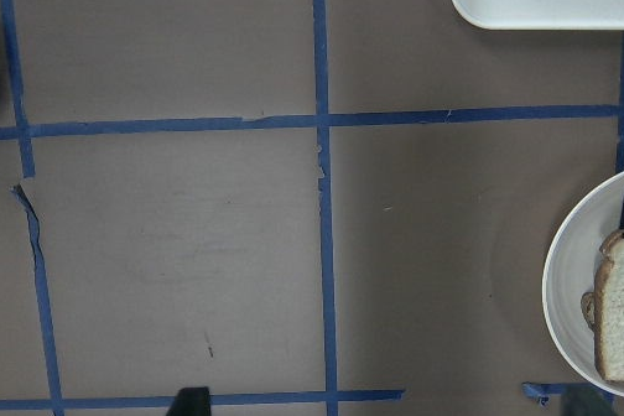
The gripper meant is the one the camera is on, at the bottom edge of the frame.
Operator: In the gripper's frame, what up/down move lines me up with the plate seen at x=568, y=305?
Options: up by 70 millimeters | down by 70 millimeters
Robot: down by 70 millimeters
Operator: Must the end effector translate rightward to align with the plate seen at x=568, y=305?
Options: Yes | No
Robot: Yes
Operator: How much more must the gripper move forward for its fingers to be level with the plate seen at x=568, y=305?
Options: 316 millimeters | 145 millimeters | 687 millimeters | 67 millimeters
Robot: 316 millimeters
